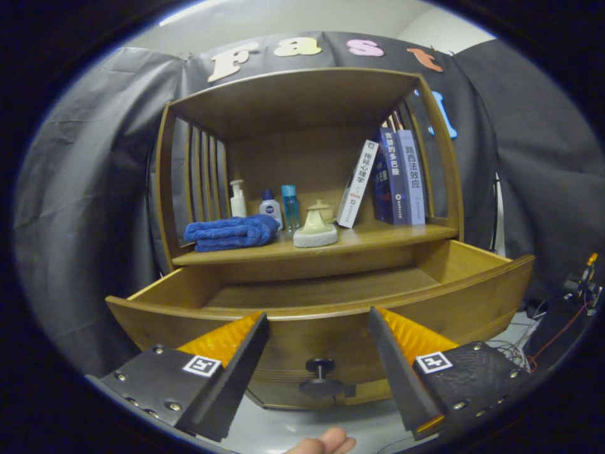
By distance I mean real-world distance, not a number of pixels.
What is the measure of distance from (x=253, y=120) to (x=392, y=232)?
49.6 cm

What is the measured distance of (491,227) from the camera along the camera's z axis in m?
0.67

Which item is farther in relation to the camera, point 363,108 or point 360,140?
point 360,140

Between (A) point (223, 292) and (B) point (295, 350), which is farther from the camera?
(A) point (223, 292)

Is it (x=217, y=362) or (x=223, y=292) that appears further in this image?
(x=223, y=292)

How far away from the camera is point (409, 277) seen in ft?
1.28

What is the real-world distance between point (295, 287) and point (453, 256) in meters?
0.33

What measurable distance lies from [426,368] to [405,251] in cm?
44.8

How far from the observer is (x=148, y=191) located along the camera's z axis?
65.2cm

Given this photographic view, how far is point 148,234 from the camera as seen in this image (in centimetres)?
64.0

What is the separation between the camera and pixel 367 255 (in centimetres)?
46.1

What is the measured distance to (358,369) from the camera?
143 mm

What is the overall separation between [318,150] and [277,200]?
0.23 m

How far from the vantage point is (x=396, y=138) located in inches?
16.05

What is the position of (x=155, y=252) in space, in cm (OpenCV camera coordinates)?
(-59.9, 10.9, 67.8)

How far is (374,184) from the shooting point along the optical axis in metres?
0.56

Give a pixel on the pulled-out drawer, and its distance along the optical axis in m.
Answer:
(316, 315), 0.142 m

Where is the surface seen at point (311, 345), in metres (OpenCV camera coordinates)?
(0.005, 0.111, 0.143)
